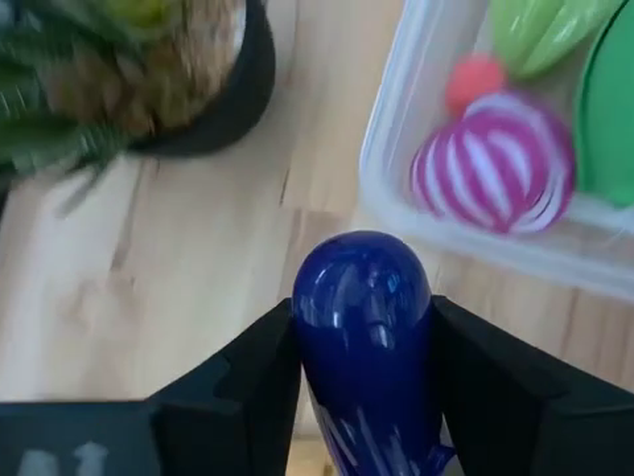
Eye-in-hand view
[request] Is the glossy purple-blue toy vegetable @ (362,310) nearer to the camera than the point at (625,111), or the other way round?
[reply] the glossy purple-blue toy vegetable @ (362,310)
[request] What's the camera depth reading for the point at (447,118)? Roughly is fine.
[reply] around 184 millimeters
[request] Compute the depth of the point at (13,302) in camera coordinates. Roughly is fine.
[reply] around 264 millimeters
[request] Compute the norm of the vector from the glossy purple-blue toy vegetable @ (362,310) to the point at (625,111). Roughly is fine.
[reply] around 119 millimeters
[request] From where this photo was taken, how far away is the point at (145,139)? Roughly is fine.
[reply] around 176 millimeters
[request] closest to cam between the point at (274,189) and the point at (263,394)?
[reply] the point at (263,394)
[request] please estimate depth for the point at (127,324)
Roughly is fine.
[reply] around 236 millimeters
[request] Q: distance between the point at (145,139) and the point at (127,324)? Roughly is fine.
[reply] around 112 millimeters
